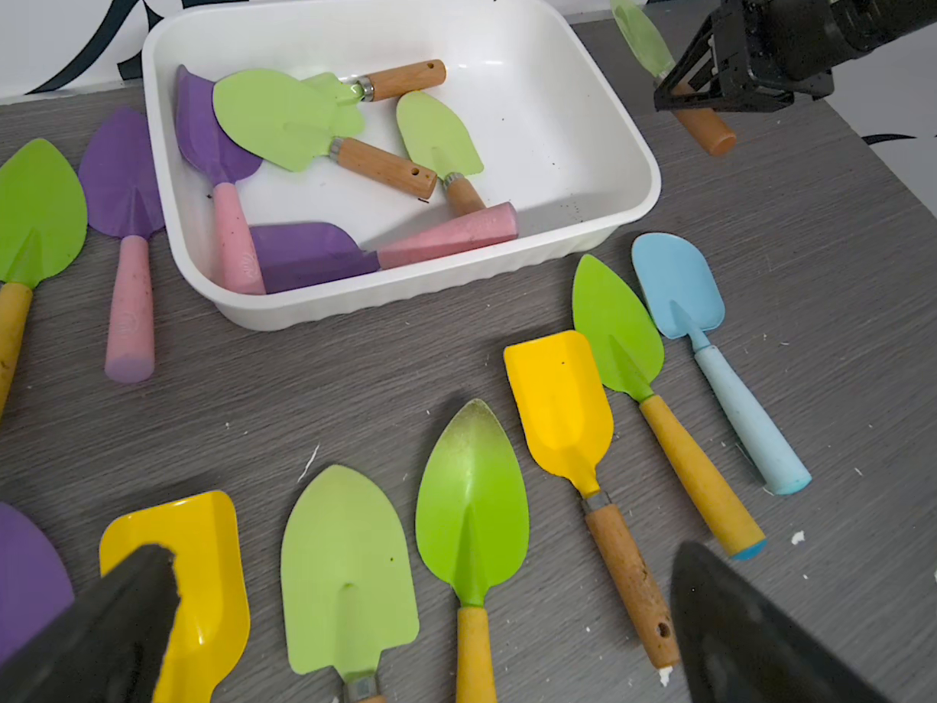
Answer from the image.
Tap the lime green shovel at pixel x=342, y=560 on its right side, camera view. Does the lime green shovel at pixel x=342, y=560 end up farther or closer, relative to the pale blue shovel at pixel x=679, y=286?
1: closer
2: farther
2
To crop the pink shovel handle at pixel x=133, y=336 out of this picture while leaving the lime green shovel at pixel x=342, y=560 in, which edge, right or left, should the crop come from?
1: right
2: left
2
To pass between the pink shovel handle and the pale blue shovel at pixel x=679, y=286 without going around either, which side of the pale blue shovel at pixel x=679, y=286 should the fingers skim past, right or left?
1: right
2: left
2
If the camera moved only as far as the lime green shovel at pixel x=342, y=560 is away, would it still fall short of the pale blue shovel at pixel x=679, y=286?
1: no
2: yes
2
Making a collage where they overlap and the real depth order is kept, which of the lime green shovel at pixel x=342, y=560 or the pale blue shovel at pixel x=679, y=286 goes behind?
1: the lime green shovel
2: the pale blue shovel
2
